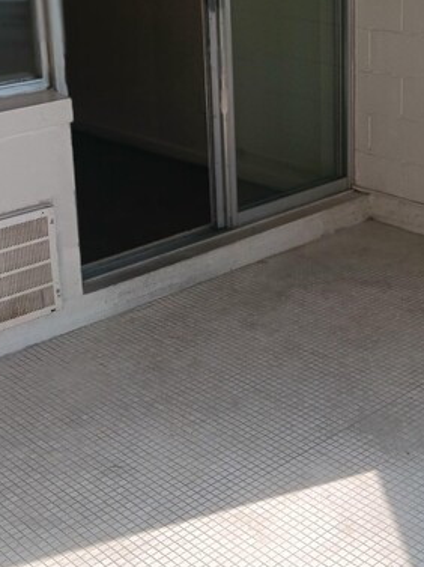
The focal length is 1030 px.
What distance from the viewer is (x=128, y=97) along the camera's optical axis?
580cm

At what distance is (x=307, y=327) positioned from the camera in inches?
146

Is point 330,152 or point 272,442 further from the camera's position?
point 330,152

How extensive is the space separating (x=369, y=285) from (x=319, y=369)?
2.33 feet

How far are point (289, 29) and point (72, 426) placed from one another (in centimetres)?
204

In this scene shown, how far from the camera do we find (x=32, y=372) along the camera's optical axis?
3.53 meters

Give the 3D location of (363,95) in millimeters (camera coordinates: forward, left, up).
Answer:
(4568, -682, 848)

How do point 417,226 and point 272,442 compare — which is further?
point 417,226

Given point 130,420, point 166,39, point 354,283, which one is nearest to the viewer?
point 130,420

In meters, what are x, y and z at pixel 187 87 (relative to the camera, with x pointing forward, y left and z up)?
(5.35, 0.13, 1.02)

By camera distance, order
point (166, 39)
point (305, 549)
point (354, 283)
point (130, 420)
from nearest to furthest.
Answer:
point (305, 549) → point (130, 420) → point (354, 283) → point (166, 39)

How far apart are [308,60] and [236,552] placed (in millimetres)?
2488

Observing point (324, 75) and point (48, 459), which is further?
point (324, 75)

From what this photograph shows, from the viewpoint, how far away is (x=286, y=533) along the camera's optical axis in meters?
2.68

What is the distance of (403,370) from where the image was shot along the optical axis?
3.39 m

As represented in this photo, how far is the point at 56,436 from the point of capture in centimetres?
316

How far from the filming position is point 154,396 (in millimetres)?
3341

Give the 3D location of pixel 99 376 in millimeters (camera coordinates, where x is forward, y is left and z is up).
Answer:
(3478, 359, -296)

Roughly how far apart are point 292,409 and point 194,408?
30 centimetres

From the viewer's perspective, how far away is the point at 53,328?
12.3 feet

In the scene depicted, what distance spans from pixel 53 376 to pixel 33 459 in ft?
1.56

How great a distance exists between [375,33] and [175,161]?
1500 mm

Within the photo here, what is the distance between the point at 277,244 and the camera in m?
4.37
